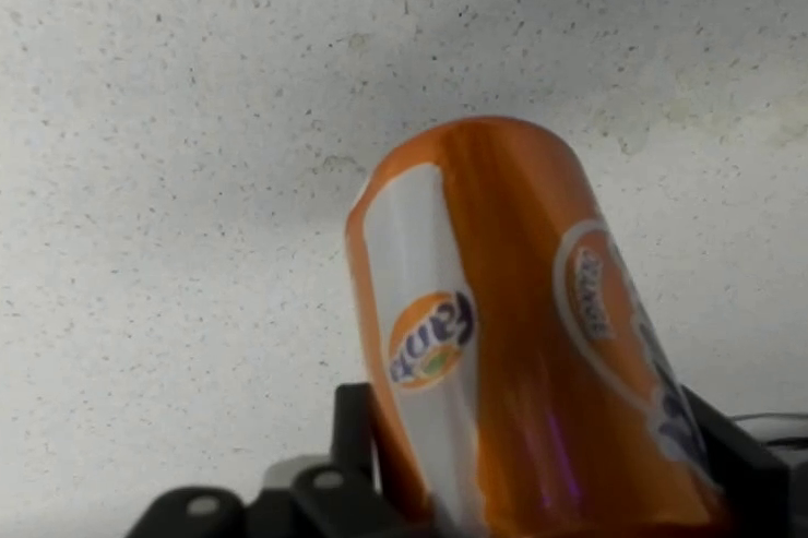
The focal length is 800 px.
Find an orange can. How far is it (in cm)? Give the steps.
Pixel: (508, 314)
Endpoints: (378, 432), (651, 324)
Apparent size = sqrt((651 - 378)^2 + (432 - 324)^2) = 294 px
True size: about 5.4 cm
Depth = focal length * true size / apparent size = 800 * 5.4 / 294 = 14.7 cm
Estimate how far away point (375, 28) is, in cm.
33.3
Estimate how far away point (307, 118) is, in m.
0.359
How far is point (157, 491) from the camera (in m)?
0.555
